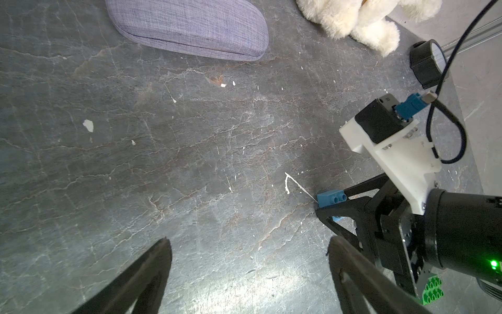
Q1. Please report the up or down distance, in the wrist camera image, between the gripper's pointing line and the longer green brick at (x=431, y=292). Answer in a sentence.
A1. Measured in the wrist cam image, the longer green brick at (x=431, y=292)'s vertical distance from the end effector's aim line is 0.229 m down.

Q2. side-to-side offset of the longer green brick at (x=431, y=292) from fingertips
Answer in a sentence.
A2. The lateral offset of the longer green brick at (x=431, y=292) from the gripper fingertips is 0.291 m to the right.

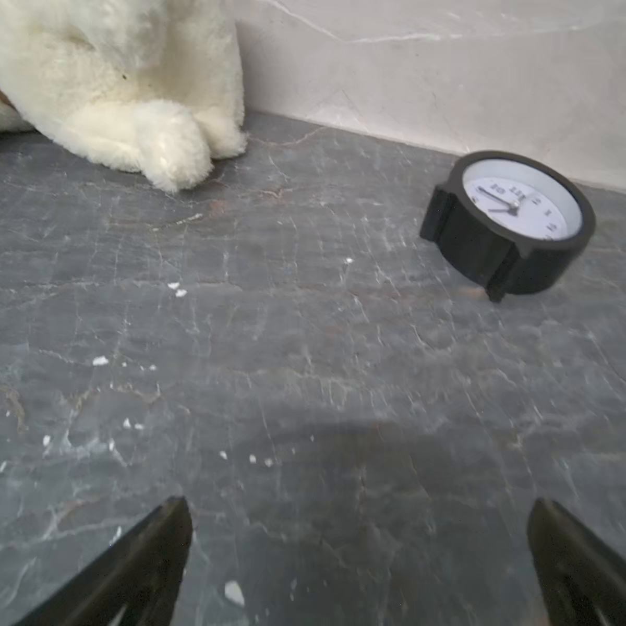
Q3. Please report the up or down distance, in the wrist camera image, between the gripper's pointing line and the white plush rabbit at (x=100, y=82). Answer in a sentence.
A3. Measured in the wrist cam image, the white plush rabbit at (x=100, y=82)'s vertical distance from the end effector's aim line is 0.111 m up.

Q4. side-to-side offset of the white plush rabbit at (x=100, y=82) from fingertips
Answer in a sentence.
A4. The lateral offset of the white plush rabbit at (x=100, y=82) from the gripper fingertips is 0.167 m to the left.

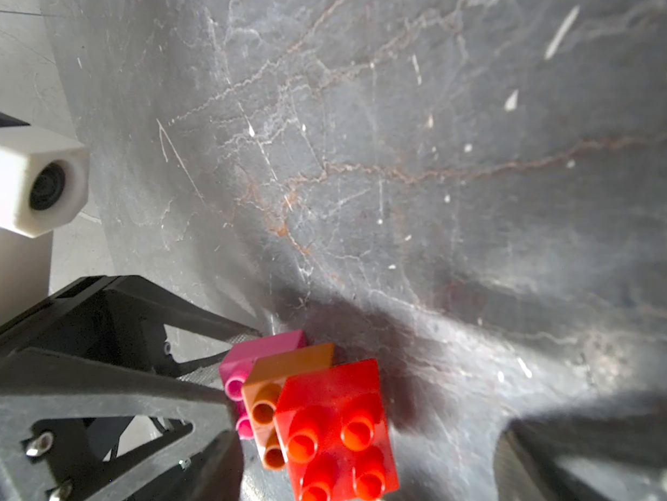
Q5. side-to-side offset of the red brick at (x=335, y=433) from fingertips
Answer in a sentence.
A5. The lateral offset of the red brick at (x=335, y=433) from the gripper fingertips is 0.012 m to the left.

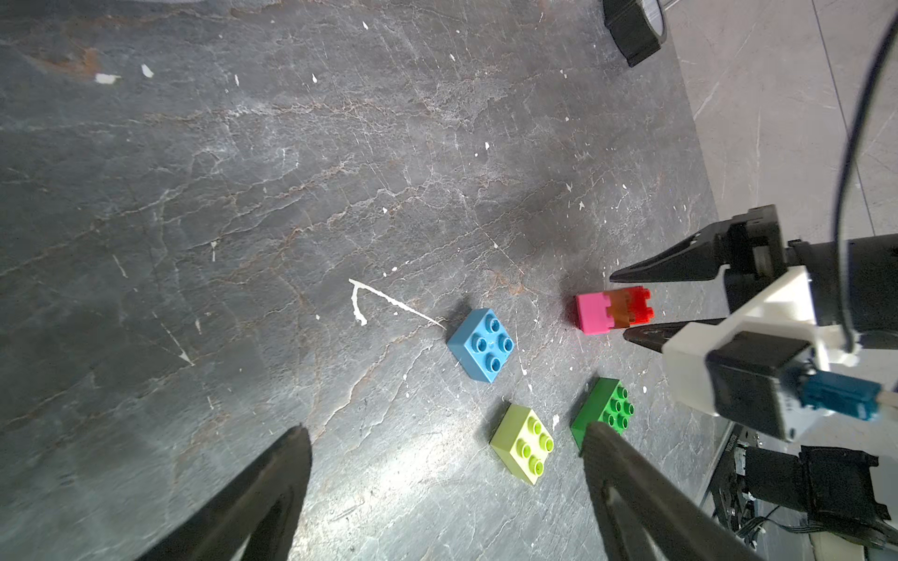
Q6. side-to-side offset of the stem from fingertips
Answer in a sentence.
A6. The lateral offset of the stem from the gripper fingertips is 0.144 m to the right.

